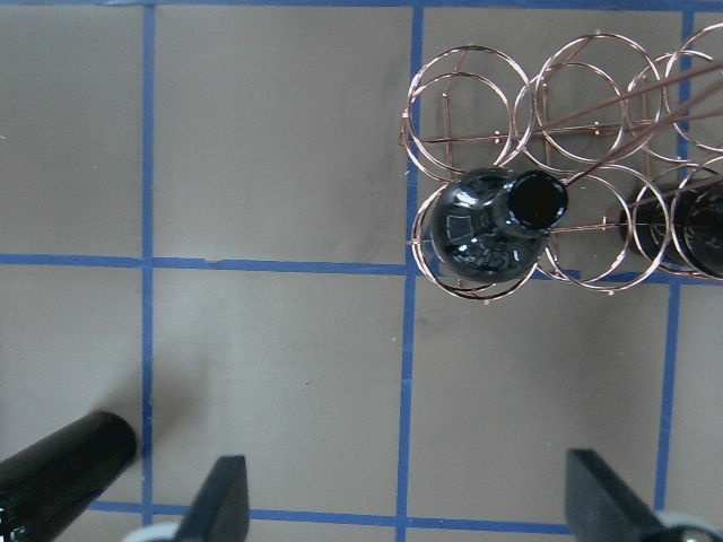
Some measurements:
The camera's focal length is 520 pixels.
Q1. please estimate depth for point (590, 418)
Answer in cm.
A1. 47.6cm.

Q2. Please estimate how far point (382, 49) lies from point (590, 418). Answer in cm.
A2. 38.3cm.

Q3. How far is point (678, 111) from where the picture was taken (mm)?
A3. 457mm.

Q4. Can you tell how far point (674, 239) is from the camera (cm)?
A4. 35.9cm.

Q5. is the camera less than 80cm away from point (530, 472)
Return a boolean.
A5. True

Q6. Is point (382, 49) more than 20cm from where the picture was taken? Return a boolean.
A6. True

